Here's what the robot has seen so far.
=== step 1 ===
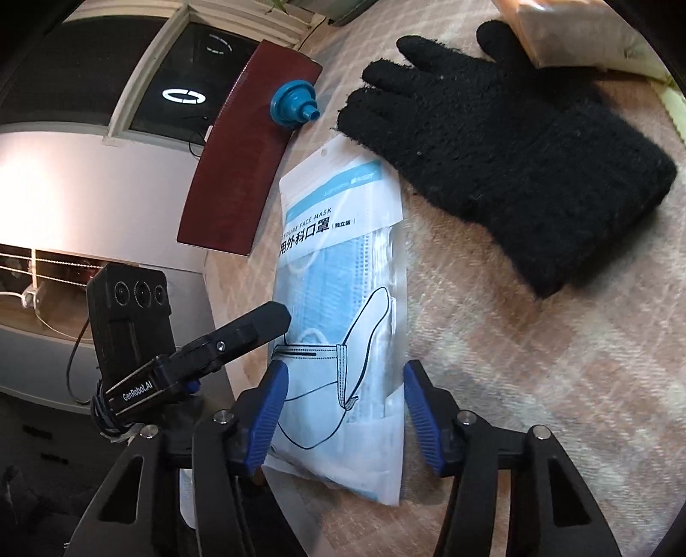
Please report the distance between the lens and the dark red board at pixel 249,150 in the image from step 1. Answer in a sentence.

The camera is 28.3 cm from the dark red board at pixel 249,150 in the image from step 1.

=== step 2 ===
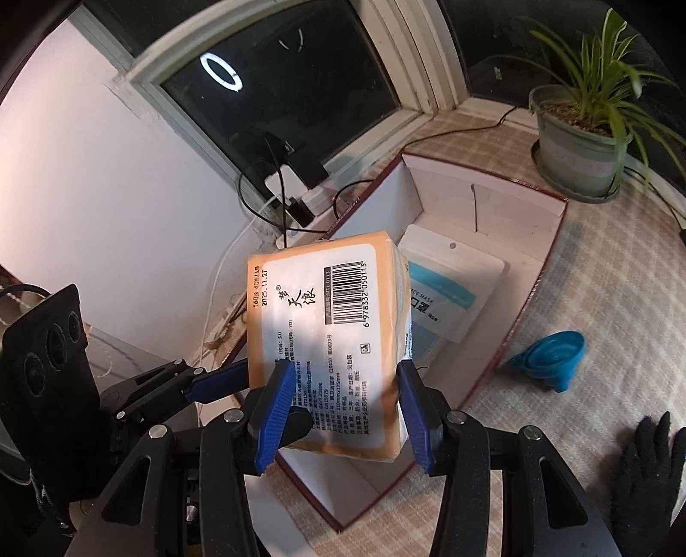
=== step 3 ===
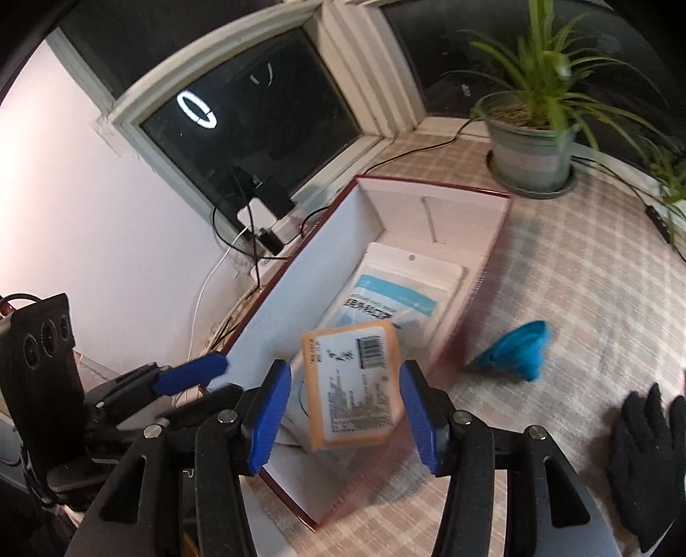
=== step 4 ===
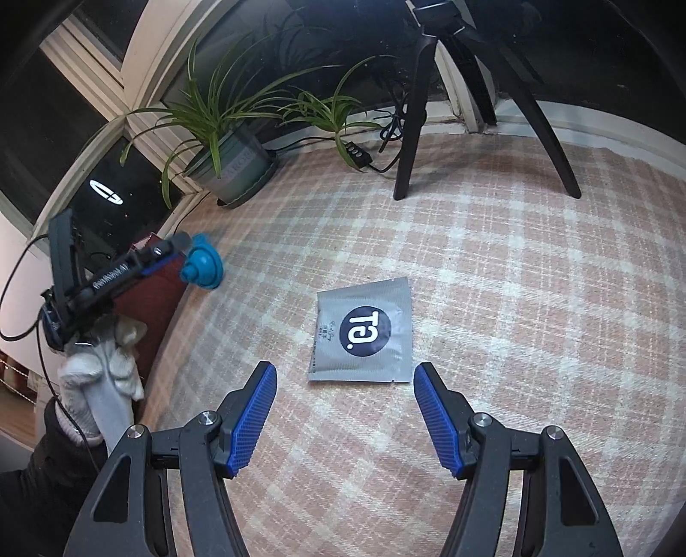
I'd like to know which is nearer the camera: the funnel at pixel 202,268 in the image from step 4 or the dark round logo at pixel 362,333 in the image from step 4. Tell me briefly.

That would be the dark round logo.

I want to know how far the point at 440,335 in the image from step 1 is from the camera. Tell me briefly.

11.7 cm from the camera.

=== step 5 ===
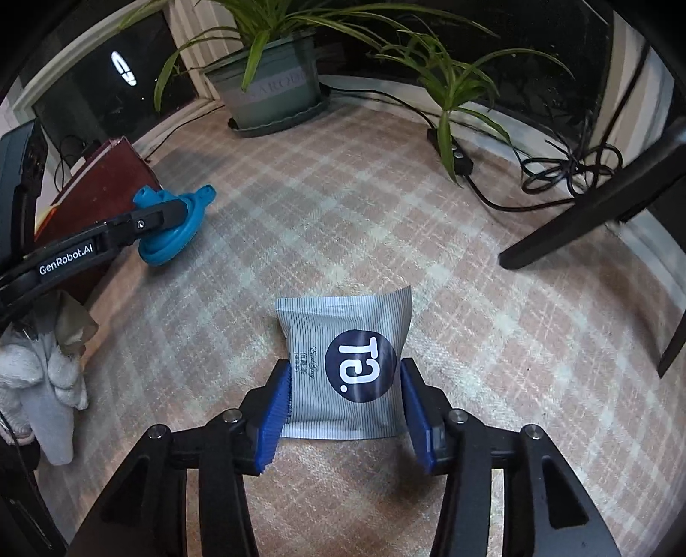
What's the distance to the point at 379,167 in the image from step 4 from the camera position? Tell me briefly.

Depth: 28.4 cm.

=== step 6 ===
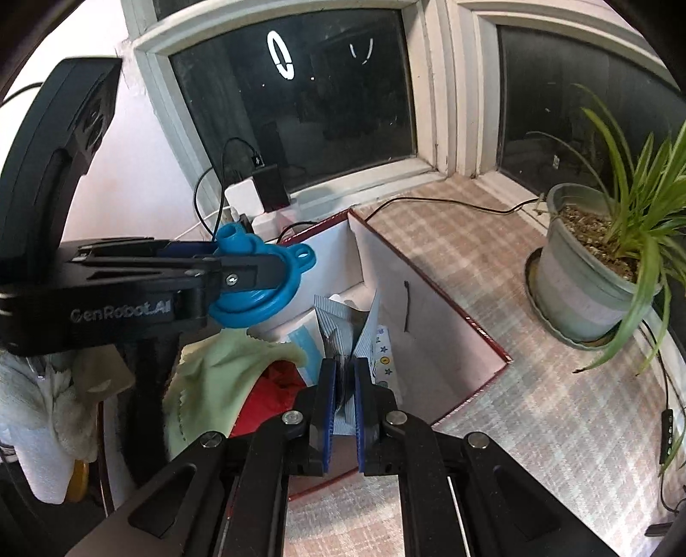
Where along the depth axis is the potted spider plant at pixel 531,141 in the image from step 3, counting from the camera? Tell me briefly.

That's 21.3 cm.

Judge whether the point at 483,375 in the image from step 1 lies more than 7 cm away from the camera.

Yes.

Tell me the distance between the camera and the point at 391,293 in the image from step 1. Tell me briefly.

Close to 12.8 cm.

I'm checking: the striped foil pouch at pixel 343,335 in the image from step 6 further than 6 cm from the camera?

Yes.

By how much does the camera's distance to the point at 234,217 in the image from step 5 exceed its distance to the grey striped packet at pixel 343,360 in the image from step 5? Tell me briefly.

The gap is 8.3 cm.

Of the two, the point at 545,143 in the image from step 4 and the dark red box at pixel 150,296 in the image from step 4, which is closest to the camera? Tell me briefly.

Closer: the point at 545,143 in the image from step 4

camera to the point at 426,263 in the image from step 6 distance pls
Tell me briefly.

I'd say 31.4 cm.

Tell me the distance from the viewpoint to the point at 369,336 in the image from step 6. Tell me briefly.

Estimated at 13.2 cm.

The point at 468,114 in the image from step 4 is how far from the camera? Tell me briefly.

Looks like 22.5 cm.

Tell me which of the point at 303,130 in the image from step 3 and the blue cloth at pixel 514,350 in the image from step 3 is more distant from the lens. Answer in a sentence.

The more distant is the point at 303,130 in the image from step 3.

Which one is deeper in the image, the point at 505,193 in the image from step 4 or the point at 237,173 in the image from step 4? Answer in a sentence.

The point at 237,173 in the image from step 4 is the farther one.

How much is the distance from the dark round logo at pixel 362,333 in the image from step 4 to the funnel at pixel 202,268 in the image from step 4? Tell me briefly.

roughly 22.6 cm

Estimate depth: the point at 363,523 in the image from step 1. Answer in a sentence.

The camera is 12.8 cm from the point at 363,523 in the image from step 1.

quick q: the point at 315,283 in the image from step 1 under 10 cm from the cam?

No.

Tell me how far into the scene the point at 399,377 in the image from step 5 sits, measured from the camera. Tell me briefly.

It's about 12.0 cm away.

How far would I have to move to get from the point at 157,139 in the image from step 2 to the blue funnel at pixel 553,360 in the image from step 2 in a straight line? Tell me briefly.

Roughly 46.7 cm.

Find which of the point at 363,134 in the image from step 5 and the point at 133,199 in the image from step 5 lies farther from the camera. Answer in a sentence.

The point at 363,134 in the image from step 5 is deeper.

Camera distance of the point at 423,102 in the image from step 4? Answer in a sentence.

The point at 423,102 in the image from step 4 sits about 15.3 cm away.

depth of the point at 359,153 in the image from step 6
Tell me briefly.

41.7 cm, roughly.

